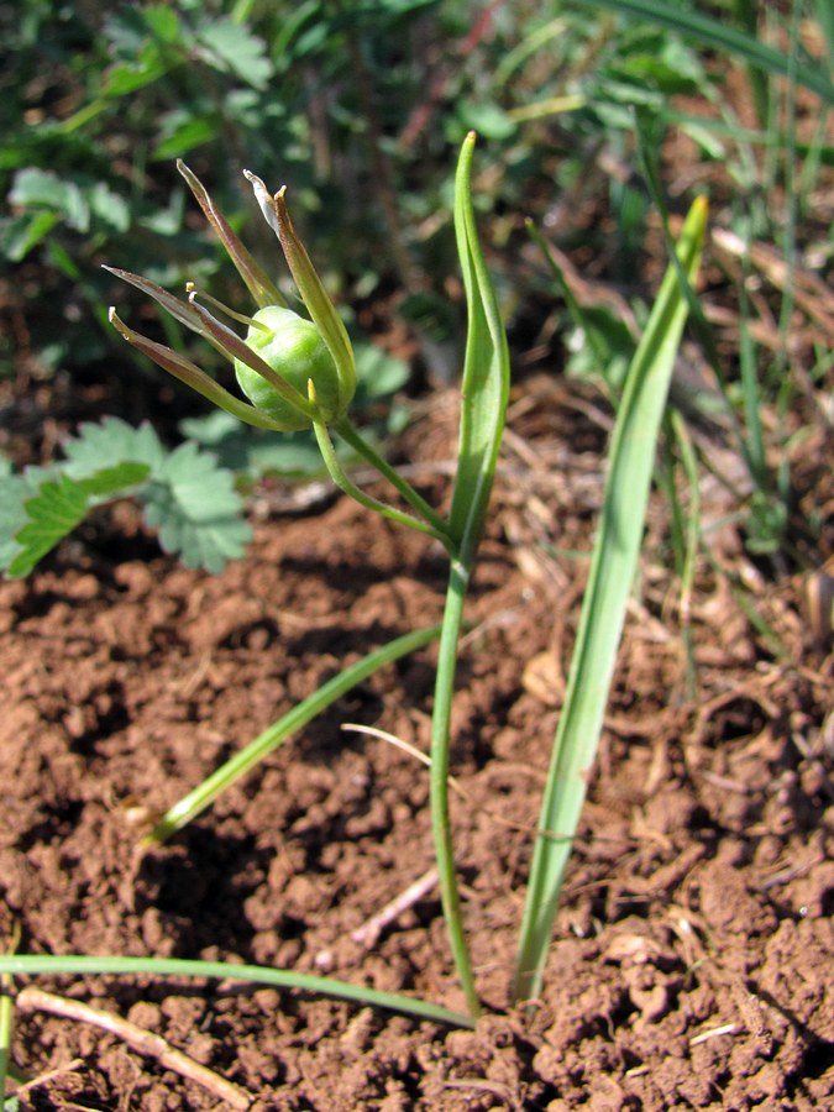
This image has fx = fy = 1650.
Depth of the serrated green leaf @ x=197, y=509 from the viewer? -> roughly 19.2 centimetres
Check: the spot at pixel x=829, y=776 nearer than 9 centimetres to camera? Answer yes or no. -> no
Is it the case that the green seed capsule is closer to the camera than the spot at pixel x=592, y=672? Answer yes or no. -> yes
